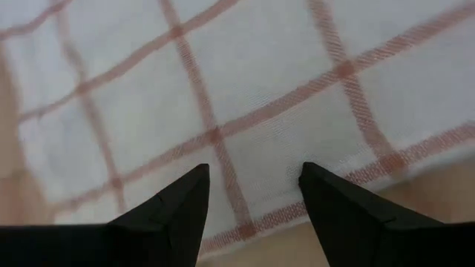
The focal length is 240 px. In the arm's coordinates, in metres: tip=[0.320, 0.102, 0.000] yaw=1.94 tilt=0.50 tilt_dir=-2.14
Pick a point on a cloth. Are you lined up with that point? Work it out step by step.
Cloth: pixel (251, 86)
Going straight down, the gripper lands at: (263, 173)
Error right in the image ≈ -0.005 m
Error up in the image ≈ 0.043 m
Image right, in the arm's axes = (cos(yaw), sin(yaw)) = (cos(1.94), sin(1.94)) = (-0.361, 0.933)
Image up, in the arm's axes = (-sin(yaw), cos(yaw)) = (-0.933, -0.361)
Move = error right · image right + error up · image up = -0.005 · (-0.361, 0.933) + 0.043 · (-0.933, -0.361) = (-0.038, -0.020) m
New position = tip + move = (0.320, 0.102) + (-0.038, -0.020) = (0.282, 0.082) m
Length of the move = √((-0.038)² + (-0.020)²) = 0.043 m
Lined up (within 0.02 m)? 0.043 ≥ 0.02, so no
